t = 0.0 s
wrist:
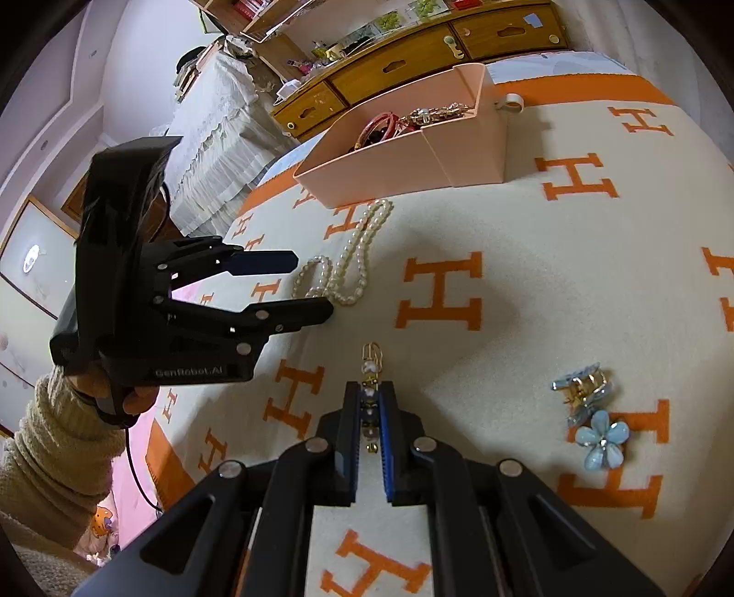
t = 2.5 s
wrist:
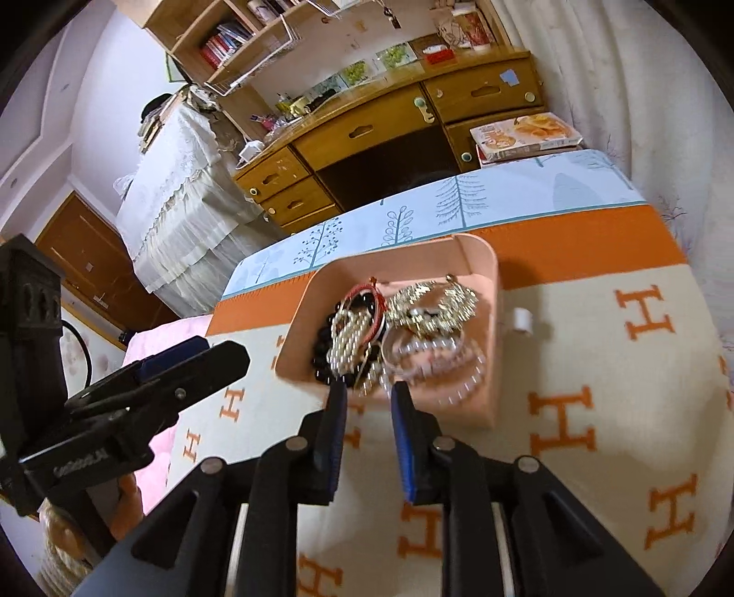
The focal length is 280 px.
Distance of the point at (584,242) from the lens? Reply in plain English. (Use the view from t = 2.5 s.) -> The photo places the point at (584,242) at a depth of 186 millimeters.
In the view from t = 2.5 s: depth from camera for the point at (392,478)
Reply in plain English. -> The point at (392,478) is at a depth of 177 millimeters.
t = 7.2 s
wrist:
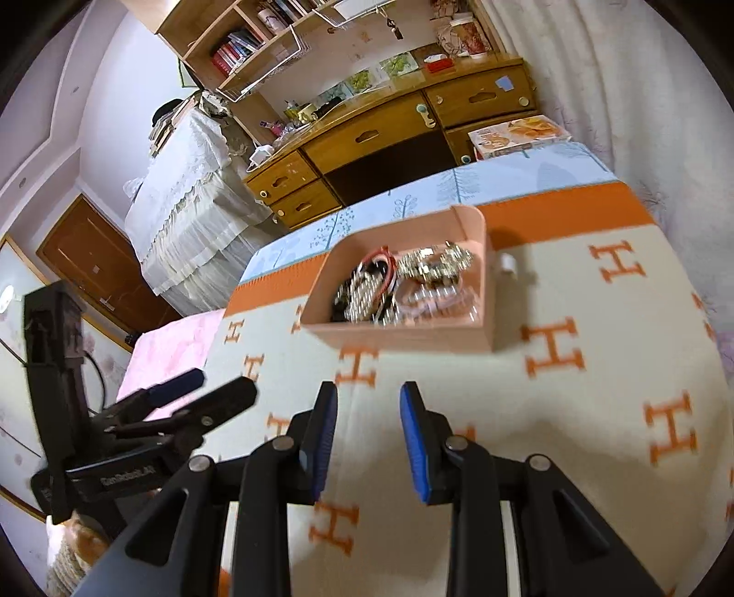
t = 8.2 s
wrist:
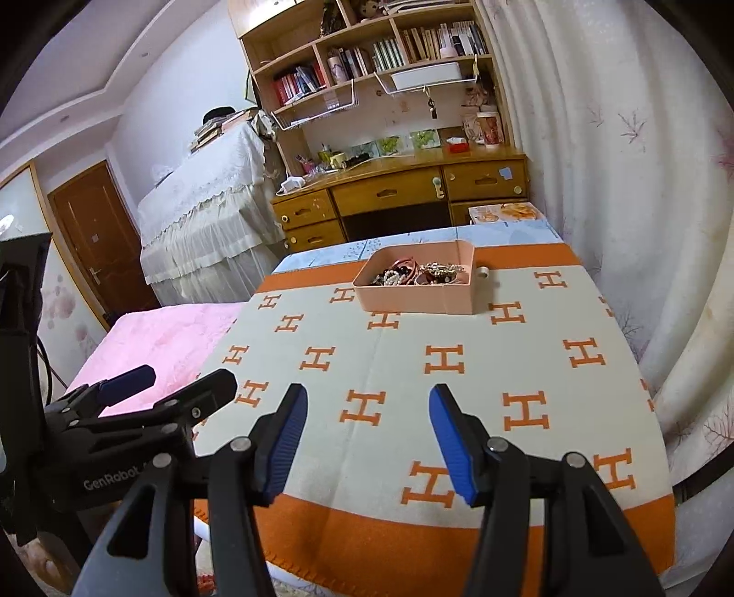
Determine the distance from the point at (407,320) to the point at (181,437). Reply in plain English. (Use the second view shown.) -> The actual distance between the point at (407,320) and the point at (181,437) is close to 393 millimeters.
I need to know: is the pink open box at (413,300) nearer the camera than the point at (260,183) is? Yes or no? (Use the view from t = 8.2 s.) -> yes
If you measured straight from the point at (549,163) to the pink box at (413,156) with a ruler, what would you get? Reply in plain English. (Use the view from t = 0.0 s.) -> The 3D distance between the point at (549,163) and the pink box at (413,156) comes to 90 millimeters.
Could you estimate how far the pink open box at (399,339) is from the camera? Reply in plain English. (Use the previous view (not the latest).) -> The pink open box at (399,339) appears at a camera distance of 223 millimeters.
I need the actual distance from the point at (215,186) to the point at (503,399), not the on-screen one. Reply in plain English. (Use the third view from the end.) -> Between the point at (215,186) and the point at (503,399), the distance is 1320 millimeters.
